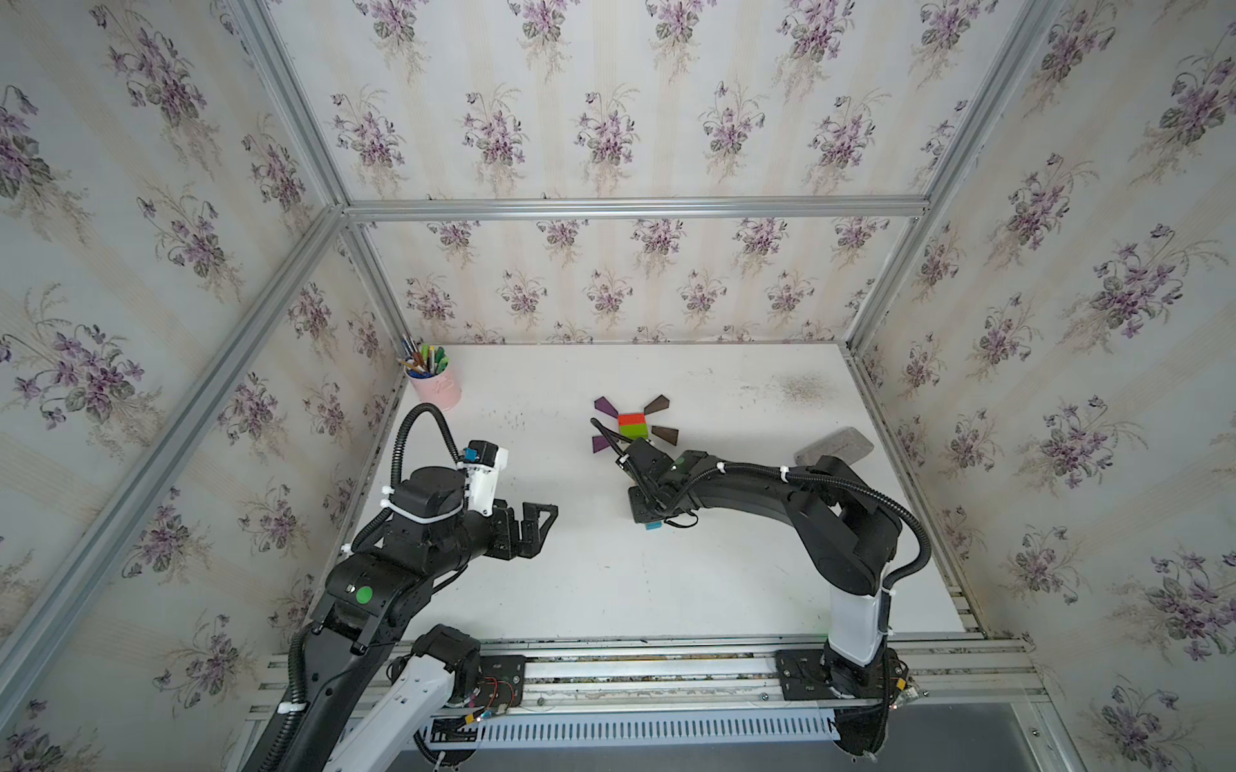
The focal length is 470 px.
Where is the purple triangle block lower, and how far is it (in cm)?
(603, 404), 107.7 cm
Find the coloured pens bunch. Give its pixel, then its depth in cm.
(421, 361), 104.3 cm
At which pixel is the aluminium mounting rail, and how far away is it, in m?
(719, 676), 0.762 m
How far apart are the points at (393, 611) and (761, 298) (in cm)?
102.6
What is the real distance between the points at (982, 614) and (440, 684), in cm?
92.8
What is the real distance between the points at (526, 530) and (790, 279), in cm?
88.6
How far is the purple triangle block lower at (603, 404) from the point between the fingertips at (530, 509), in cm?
42.7
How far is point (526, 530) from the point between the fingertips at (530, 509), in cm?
9.9
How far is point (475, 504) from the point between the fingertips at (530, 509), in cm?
11.2
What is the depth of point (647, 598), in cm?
82.9
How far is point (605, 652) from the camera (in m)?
0.774
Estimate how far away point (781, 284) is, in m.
1.148
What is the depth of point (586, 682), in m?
0.756
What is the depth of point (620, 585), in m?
0.842
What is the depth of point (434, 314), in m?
1.185
